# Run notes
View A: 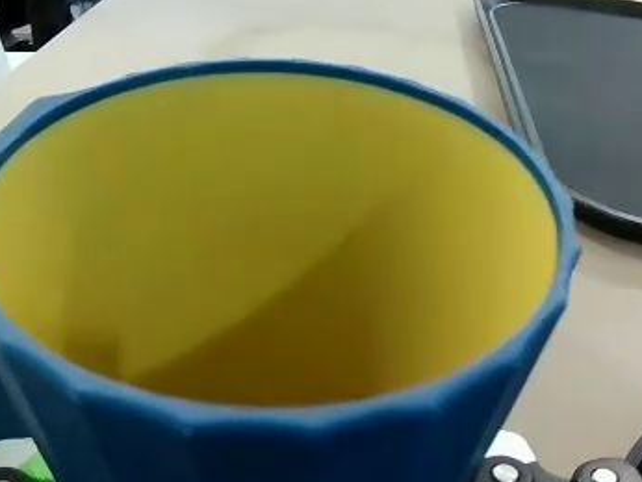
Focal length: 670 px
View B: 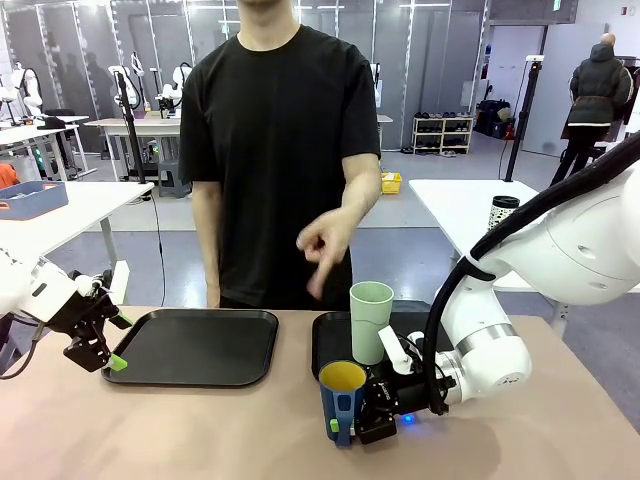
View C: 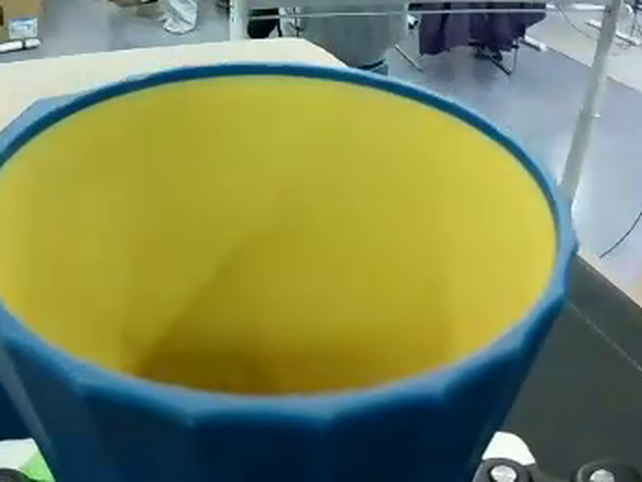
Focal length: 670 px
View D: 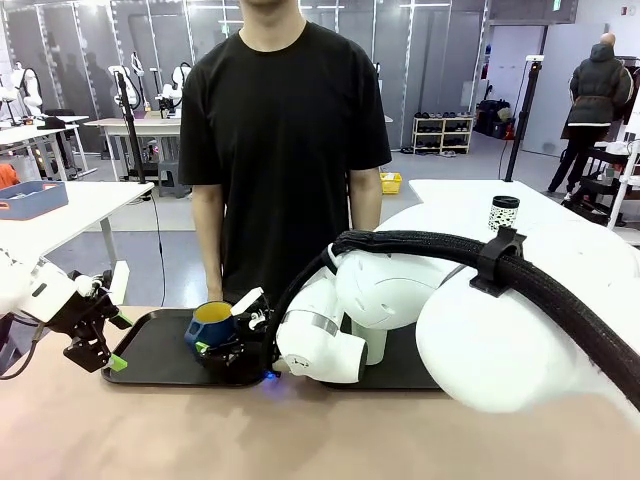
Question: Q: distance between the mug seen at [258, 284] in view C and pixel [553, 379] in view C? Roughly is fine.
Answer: 151 millimetres.

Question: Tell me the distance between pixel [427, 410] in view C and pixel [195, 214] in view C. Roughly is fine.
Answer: 69 millimetres.

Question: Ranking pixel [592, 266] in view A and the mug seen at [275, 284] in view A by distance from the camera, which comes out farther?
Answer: Pixel [592, 266] in view A.

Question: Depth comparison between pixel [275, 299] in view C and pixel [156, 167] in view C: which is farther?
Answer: Pixel [275, 299] in view C.

